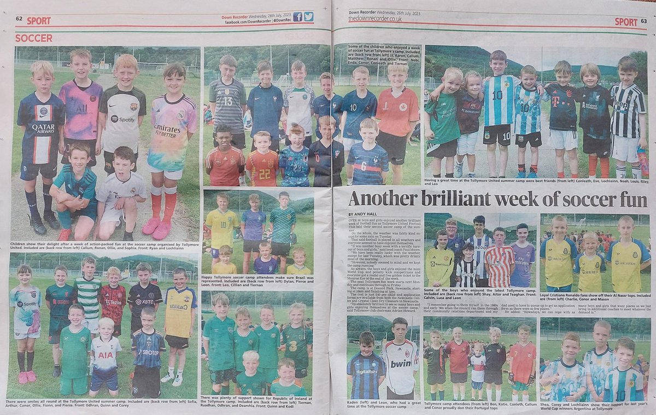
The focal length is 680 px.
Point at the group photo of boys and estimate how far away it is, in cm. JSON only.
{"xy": [534, 111], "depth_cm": 61.6}
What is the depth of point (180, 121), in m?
0.613
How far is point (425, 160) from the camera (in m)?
0.611
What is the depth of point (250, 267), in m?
0.612
